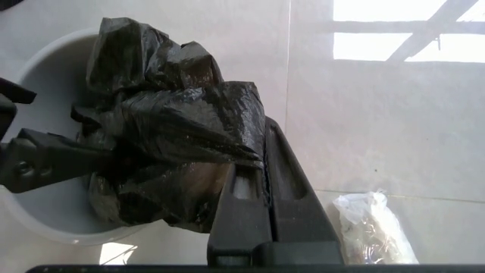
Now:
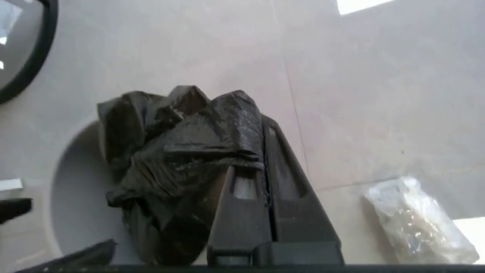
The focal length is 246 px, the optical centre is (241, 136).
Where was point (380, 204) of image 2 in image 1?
[346, 212]
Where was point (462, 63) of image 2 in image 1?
[442, 103]
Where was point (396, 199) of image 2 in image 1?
[363, 210]
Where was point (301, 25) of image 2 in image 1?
[311, 32]
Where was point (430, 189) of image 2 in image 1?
[393, 209]
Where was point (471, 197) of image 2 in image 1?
[426, 225]
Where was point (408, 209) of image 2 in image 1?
[372, 221]
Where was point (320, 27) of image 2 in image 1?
[328, 39]
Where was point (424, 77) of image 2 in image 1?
[408, 107]
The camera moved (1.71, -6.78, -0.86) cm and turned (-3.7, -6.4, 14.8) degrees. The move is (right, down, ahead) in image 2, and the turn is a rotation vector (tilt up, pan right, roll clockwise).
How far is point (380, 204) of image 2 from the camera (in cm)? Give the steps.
In image 1: (346, 212)
Lens distortion: small
Corrected for the turn = (346, 212) rotated by (3.7, 6.4, -14.8) degrees = (393, 165)
Disparity in y = 165 - 204 = -39 px
Pixels from centre = 165 - 136 = 29 px
Depth = (focal length × move down - pixels from centre × move ahead) / disparity = (246 × (-6.78) - 29 × (-0.86)) / (-39) = (-1667.88 - (-24.94)) / (-39) = -1642.94 / (-39) = 42.1 cm
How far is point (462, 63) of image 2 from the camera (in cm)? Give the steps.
In image 1: (442, 103)
Lens distortion: small
Corrected for the turn = (442, 103) rotated by (3.7, 6.4, -14.8) degrees = (477, 22)
Disparity in y = 22 - 63 = -41 px
Pixels from centre = 22 - 136 = -114 px
Depth = (focal length × move down - pixels from centre × move ahead) / disparity = (246 × (-6.78) - (-114) × (-0.86)) / (-41) = (-1667.88 - 98.04) / (-41) = -1765.92 / (-41) = 43.1 cm
